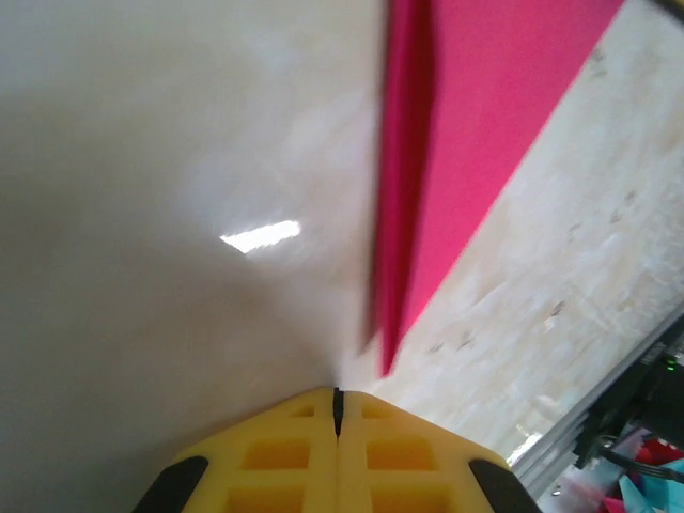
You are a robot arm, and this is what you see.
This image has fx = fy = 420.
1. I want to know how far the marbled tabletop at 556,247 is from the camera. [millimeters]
Around 140 mm.
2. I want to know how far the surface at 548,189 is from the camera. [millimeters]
Around 119 mm.
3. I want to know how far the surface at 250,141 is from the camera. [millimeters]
Around 58 mm.
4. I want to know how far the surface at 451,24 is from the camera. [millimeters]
Around 69 mm.
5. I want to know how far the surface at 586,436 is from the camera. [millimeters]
Around 311 mm.
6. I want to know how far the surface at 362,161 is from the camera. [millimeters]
Around 72 mm.
